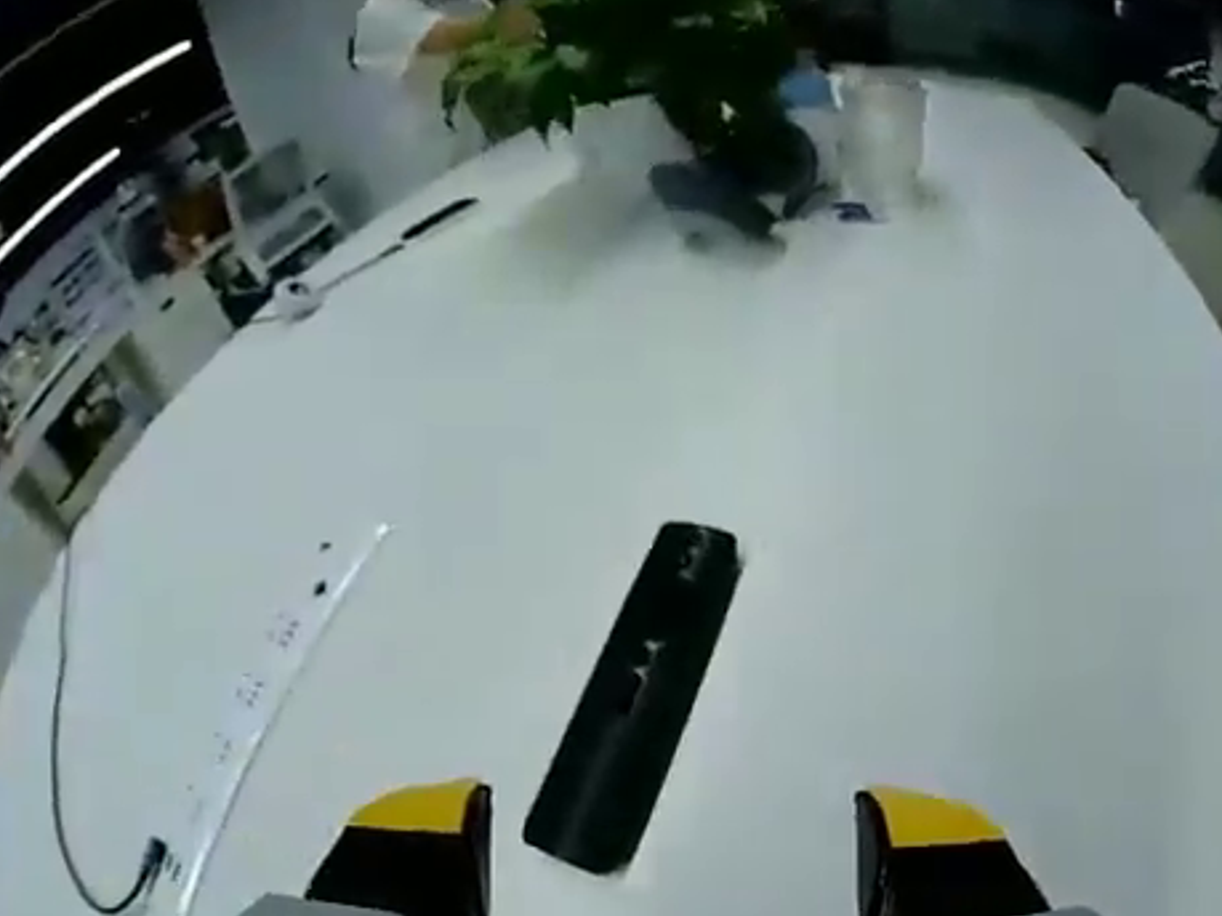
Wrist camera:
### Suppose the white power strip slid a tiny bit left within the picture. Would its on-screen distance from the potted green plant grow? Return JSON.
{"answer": "yes"}

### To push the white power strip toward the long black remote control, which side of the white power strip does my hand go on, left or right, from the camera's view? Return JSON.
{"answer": "left"}

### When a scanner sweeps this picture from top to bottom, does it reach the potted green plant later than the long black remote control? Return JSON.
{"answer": "no"}

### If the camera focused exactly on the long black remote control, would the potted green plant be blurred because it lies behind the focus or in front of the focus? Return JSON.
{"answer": "behind the focus"}

